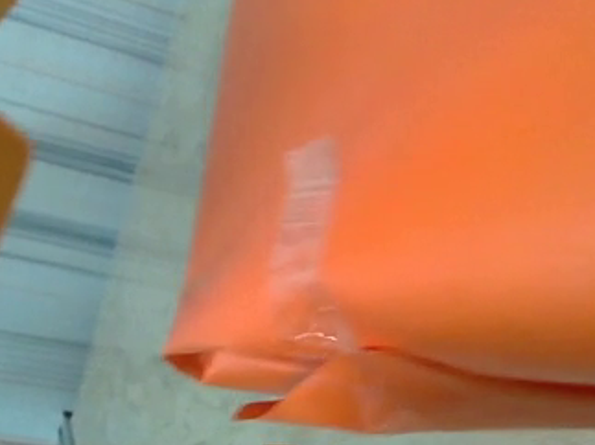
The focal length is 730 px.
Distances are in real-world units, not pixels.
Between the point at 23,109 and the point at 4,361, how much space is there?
0.24 meters

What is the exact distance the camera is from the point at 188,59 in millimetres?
542

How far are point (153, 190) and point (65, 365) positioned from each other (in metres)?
0.24

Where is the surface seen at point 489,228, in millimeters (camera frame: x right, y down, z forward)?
(19, 1, 75)

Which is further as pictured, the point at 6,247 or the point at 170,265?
the point at 6,247

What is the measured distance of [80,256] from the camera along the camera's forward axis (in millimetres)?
682

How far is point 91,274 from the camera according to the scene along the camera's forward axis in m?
0.69

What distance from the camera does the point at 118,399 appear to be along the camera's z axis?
50.9 cm

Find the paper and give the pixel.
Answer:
(524, 83)

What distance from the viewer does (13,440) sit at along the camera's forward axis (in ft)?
2.28

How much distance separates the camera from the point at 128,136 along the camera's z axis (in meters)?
0.68

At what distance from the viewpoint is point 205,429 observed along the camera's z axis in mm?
342

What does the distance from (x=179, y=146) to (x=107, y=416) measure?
0.21m

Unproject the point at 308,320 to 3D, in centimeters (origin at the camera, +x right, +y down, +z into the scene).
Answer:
(0.1, 1.4, 10.2)

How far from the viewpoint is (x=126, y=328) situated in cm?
54.0

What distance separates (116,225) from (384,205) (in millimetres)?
624
